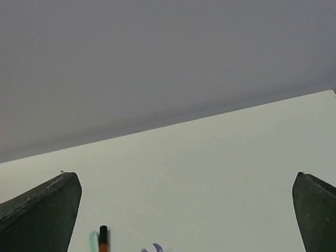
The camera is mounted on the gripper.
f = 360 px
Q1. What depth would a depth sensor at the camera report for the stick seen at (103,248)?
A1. 55.3 cm.

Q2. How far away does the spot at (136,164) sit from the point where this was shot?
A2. 71.2 cm.

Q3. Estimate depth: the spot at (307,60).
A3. 72.6 cm.

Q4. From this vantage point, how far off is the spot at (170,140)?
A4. 74.5 cm.

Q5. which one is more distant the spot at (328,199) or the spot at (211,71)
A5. The spot at (211,71).

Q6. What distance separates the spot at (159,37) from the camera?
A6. 70.1 cm.

